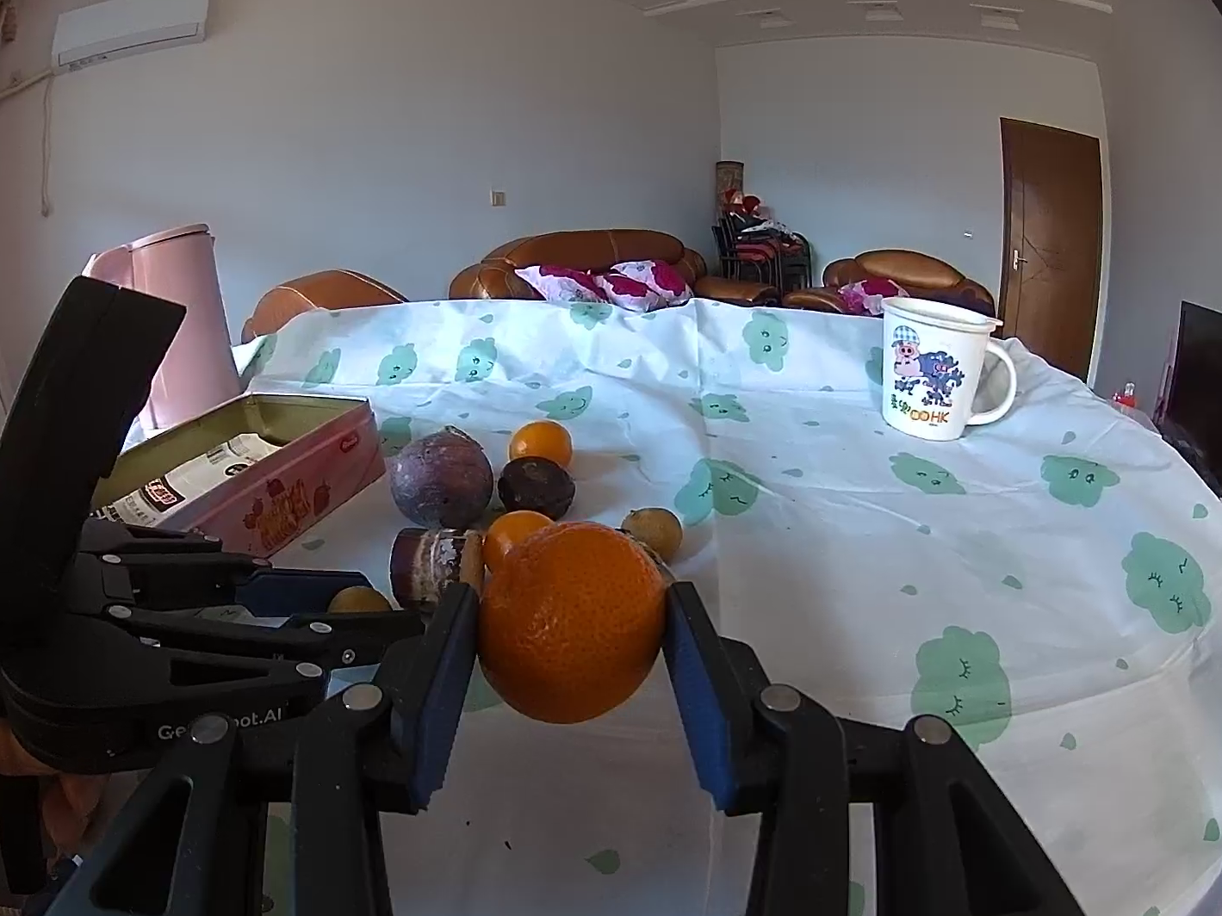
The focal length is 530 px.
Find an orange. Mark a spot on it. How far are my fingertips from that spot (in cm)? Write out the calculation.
Where the fingertips would meet: at (570, 605), depth ≈ 12.9 cm
Orange: at (571, 622), depth ≈ 10.0 cm
Ahead = object depth - fingertip depth = 10.0 - 12.9 = -2.9 cm
Right of the fingertips ≈ 0.0 cm
Down from the fingertips ≈ -0.5 cm
Straight-line distance = √(ahead² + right² + down²) = √((-2.9)² + 0.0² + (-0.5)²) = 2.9 cm
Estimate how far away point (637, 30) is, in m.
3.13
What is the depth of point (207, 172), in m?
1.75
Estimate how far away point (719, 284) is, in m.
3.50
